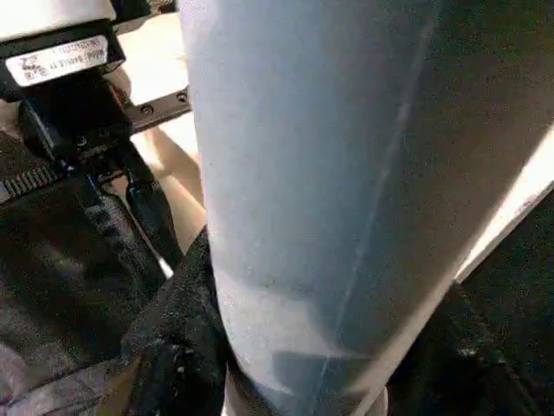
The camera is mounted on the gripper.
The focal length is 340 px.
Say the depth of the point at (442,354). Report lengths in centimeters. ~7.2 cm
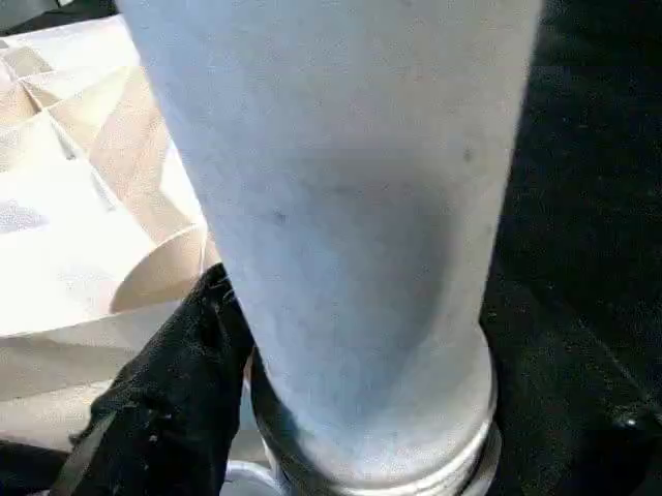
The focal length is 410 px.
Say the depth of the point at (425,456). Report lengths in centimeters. ~7.8 cm
